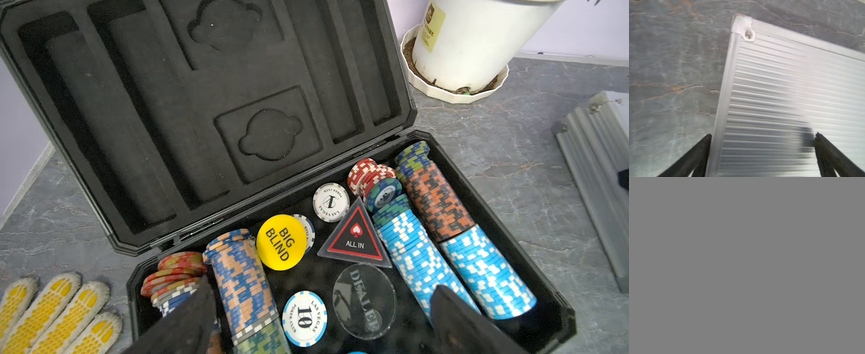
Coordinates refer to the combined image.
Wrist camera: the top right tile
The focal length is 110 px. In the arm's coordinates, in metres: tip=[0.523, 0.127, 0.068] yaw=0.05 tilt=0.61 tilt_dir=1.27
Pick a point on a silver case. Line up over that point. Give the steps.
Silver case: pixel (808, 85)
Spot straight below the gripper: (763, 142)
Error right in the picture ≈ 0.035 m
Error up in the picture ≈ 0.046 m
Picture right, in the arm's axes = (cos(yaw), sin(yaw)) = (cos(0.05), sin(0.05)) = (0.999, 0.050)
Picture up, in the arm's axes = (-sin(yaw), cos(yaw)) = (-0.050, 0.999)
Move = error right × picture right + error up × picture up = 0.035 × (0.999, 0.050) + 0.046 × (-0.050, 0.999) = (0.033, 0.048) m
Target = tip + move = (0.523, 0.127) + (0.033, 0.048) = (0.556, 0.175) m
Length of the move = √(0.033² + 0.048²) = 0.058 m
Lined up before moving (within 0.02 m)? 0.058 ≥ 0.02, so no
